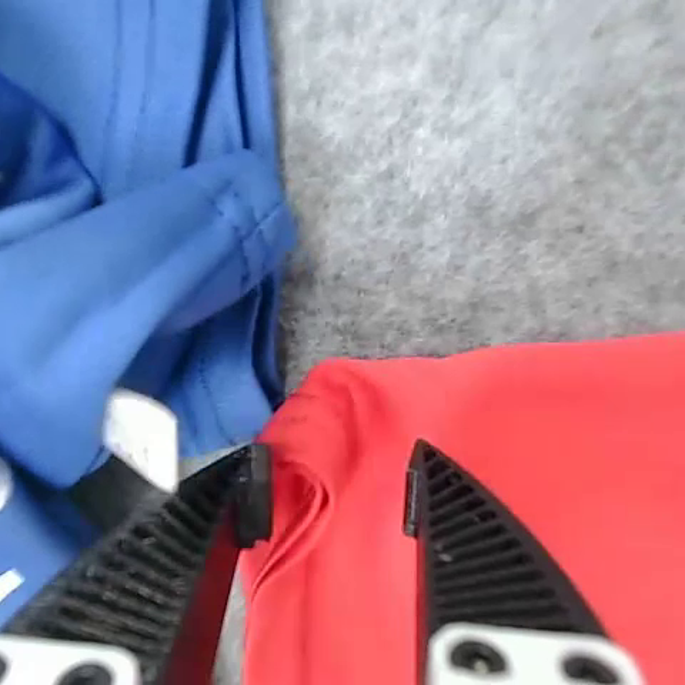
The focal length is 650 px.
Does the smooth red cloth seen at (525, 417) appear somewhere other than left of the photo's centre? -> Yes.
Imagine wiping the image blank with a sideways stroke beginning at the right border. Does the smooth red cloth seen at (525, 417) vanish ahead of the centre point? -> Yes.
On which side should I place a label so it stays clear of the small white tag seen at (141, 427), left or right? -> Right.
